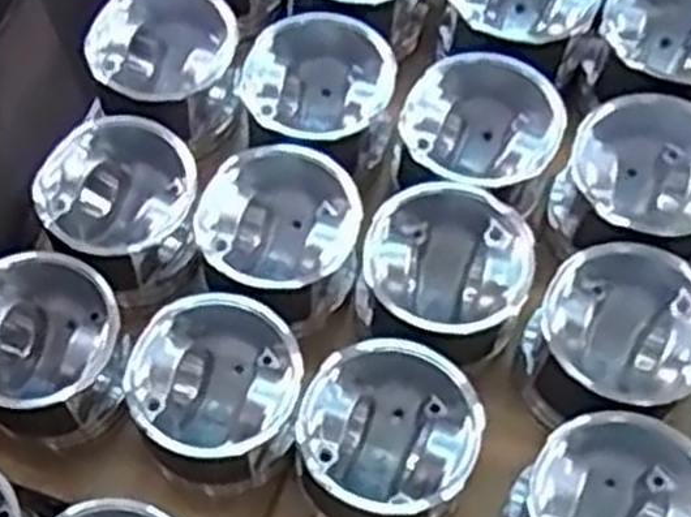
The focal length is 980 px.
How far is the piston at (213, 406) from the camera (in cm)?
66.6
